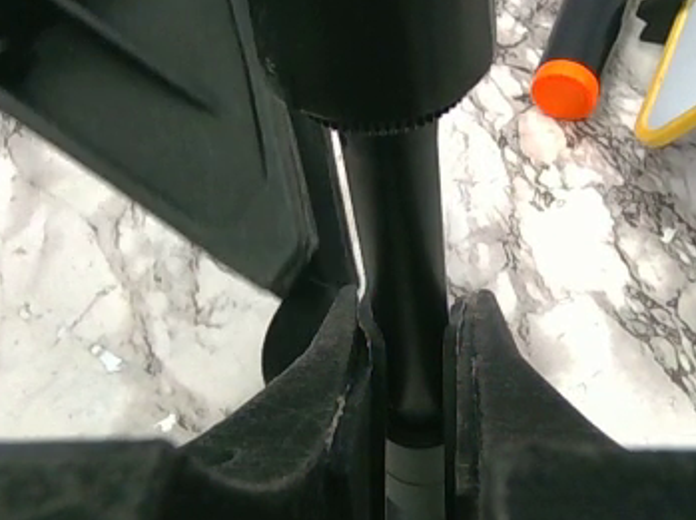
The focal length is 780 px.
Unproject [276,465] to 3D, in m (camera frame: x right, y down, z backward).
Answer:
(-0.006, 0.018, -0.072)

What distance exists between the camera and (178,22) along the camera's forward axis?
0.510 feet

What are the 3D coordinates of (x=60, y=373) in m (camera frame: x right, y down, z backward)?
(-0.119, 0.047, -0.351)

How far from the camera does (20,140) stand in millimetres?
445

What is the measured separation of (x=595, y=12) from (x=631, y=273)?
0.14m

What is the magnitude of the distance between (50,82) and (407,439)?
0.323ft

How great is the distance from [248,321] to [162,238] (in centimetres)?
6.9

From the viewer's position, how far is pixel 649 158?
0.35 metres

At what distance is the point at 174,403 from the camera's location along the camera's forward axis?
33.1cm

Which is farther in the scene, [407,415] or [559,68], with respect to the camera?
[559,68]

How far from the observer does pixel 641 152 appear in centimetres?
35.7

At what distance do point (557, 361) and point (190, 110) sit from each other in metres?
0.20

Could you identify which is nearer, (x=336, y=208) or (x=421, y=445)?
(x=421, y=445)

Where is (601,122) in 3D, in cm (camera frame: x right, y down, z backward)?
(12.6, -6.8, -37.3)

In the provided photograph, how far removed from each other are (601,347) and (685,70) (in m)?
0.13

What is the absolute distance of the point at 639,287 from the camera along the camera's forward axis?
31.7cm

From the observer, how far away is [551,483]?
0.03 m

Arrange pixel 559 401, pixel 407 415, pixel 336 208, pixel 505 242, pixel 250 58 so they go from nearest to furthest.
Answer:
pixel 559 401 < pixel 407 415 < pixel 250 58 < pixel 336 208 < pixel 505 242

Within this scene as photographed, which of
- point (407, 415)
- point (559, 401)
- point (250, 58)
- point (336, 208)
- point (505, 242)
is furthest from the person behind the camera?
point (505, 242)

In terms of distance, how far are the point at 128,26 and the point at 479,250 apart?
216 millimetres

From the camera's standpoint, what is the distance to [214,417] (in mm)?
324

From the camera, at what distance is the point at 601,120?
0.37m
